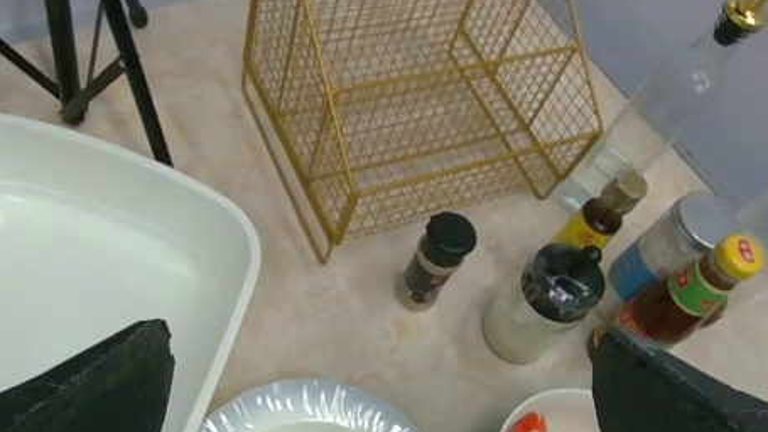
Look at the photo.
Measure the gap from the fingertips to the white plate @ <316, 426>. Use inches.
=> Roughly 16.5 inches.
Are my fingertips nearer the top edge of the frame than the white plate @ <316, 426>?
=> Yes.
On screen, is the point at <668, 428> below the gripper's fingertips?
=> Yes.
